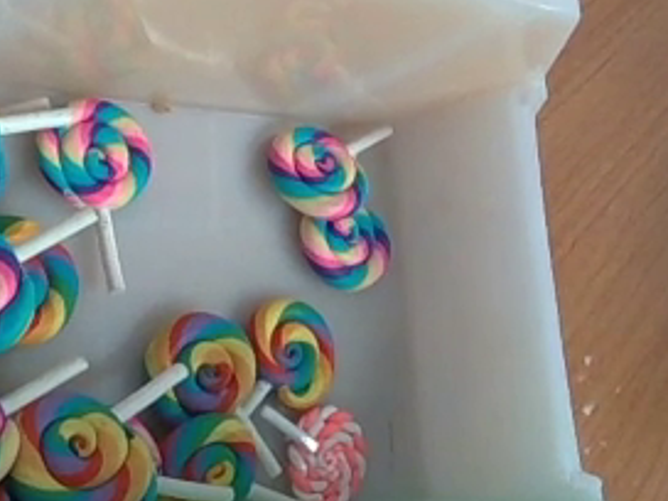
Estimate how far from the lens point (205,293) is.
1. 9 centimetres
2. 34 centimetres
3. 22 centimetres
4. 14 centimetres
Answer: 3. 22 centimetres
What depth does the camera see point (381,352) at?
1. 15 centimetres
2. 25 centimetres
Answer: 2. 25 centimetres
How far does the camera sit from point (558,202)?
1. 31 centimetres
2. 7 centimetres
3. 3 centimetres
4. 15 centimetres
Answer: 1. 31 centimetres
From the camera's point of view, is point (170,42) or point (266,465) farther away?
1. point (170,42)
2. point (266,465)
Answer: 2. point (266,465)
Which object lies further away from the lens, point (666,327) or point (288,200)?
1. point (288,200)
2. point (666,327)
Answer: 2. point (666,327)
